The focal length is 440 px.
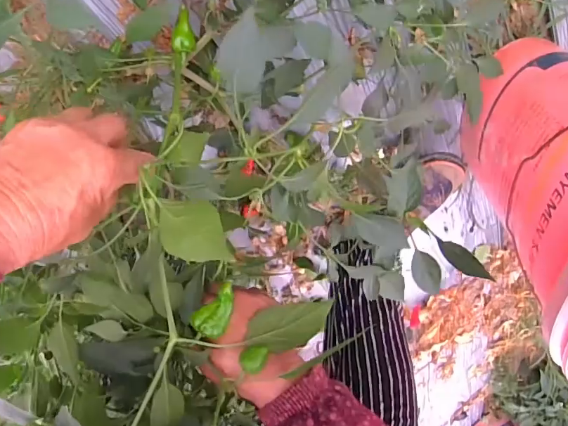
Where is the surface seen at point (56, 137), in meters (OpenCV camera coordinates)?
(-0.126, -0.044, 0.217)

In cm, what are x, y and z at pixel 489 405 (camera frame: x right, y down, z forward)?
(77.9, 62.9, 130.1)

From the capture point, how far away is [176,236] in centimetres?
21.3

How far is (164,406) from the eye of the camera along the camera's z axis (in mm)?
293

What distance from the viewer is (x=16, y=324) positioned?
293 mm

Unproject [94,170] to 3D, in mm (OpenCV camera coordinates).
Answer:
(-102, -24, 218)

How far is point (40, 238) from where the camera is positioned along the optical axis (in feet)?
0.661

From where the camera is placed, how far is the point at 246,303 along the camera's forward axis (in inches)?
13.22

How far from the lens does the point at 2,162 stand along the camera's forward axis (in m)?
0.200

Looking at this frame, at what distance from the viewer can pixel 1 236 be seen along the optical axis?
7.27 inches

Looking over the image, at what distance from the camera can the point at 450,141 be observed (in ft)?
1.971

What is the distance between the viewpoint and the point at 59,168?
20.9 cm
